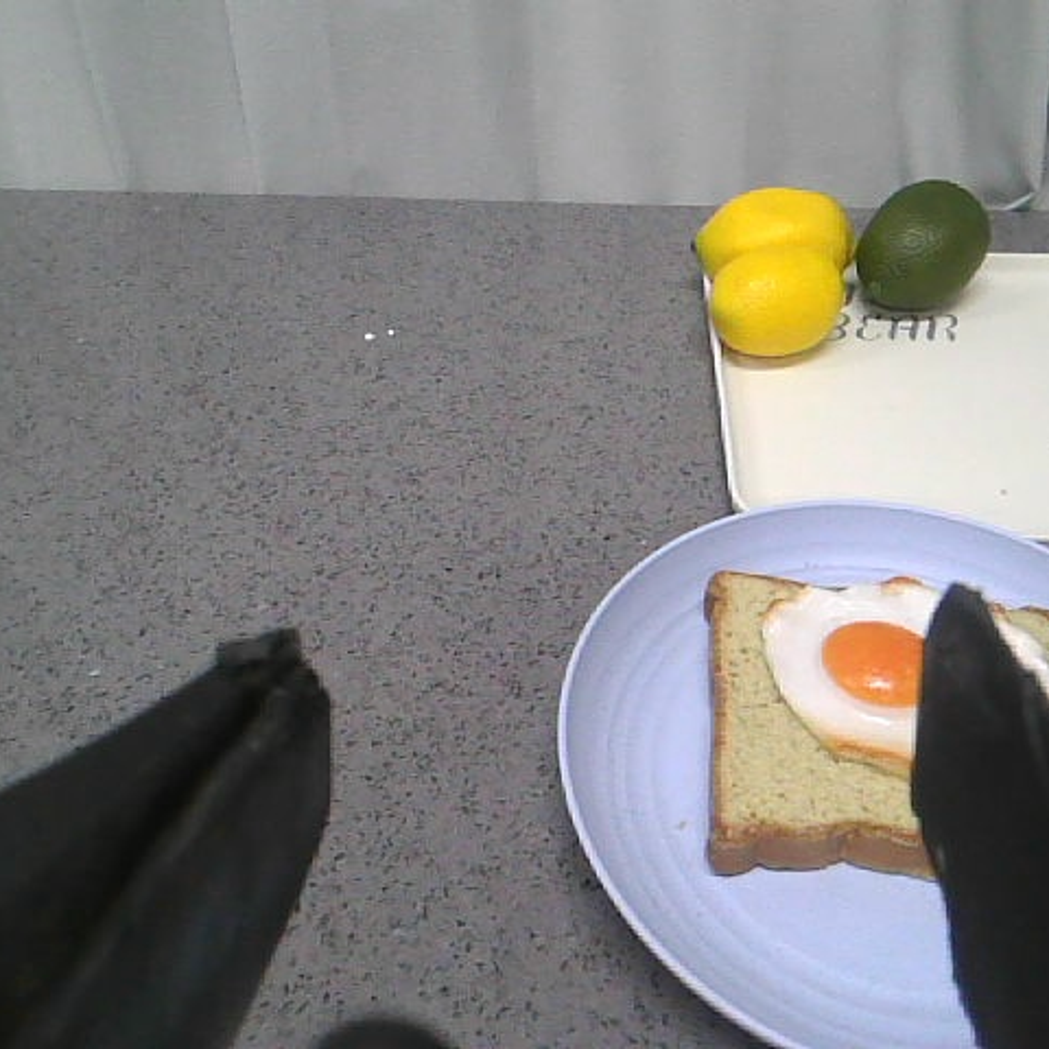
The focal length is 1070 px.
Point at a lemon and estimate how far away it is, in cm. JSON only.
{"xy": [772, 217], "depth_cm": 58.4}
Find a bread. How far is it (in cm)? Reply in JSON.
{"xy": [798, 807], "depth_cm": 32.8}
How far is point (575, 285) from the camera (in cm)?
63.8
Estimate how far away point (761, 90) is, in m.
0.69
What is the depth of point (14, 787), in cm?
7.5
